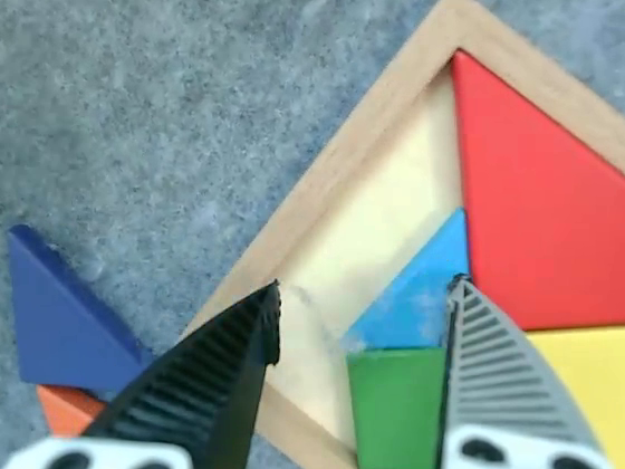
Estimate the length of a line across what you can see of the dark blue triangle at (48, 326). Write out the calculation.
True size ≈ 2.9 cm
Endpoints: (18, 356), (88, 288)
Size in pixels = √((88 - 18)² + (356 - 288)²) = 98 px
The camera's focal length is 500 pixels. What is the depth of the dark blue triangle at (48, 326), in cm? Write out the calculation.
Distance from the camera = focal length · true size / size in pixels = 500 · 2.9 / 98 = 14.8 cm
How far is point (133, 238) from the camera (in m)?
0.15
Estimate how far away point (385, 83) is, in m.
0.12
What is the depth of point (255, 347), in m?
0.11
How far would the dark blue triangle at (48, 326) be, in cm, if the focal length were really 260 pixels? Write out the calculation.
Distance from the camera = focal length · true size / size in pixels = 260 · 2.9 / 98 = 7.7 cm
